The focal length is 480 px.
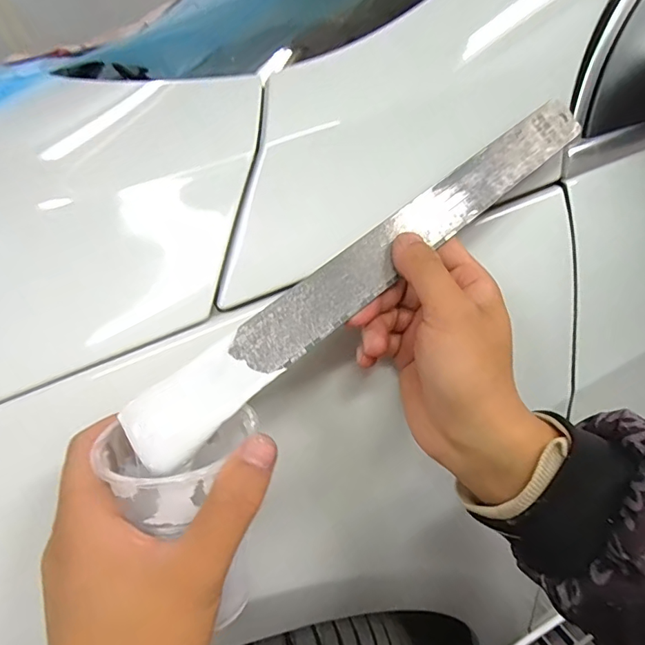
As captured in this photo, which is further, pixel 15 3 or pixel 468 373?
pixel 15 3

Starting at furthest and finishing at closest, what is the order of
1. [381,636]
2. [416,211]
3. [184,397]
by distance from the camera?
1. [381,636]
2. [416,211]
3. [184,397]

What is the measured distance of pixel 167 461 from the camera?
0.220m

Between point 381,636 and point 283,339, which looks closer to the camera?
point 283,339

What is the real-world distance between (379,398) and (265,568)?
128mm

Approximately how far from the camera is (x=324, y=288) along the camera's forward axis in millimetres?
261

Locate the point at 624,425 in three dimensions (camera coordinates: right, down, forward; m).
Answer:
(0.169, 0.057, 0.264)

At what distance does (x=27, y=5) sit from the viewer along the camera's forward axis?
2.215 m

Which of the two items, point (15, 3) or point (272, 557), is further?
point (15, 3)

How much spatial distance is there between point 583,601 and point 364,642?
0.278 metres

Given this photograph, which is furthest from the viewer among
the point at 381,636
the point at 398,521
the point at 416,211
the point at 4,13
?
the point at 4,13

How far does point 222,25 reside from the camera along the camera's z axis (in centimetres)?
56.3

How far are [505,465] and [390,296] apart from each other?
109mm

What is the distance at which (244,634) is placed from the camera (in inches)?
11.93

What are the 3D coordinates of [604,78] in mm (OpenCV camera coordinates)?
(216, -187, 361)

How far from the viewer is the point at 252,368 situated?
0.796 ft

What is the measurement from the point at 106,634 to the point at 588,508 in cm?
22.8

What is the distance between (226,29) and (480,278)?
477 millimetres

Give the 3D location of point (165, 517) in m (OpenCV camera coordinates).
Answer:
(-0.067, 0.084, 0.209)

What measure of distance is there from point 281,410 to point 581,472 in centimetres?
17.3

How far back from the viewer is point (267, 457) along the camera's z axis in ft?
0.681

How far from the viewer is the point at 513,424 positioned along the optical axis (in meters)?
0.245

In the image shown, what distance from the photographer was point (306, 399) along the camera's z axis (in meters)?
0.309
